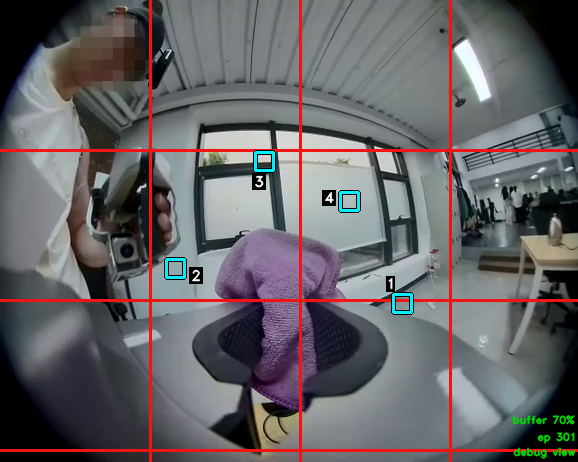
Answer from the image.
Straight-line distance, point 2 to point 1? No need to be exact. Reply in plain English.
The distance is about 2.6 m.
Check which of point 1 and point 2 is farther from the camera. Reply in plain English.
The more distant is point 1.
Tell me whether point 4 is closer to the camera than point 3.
no
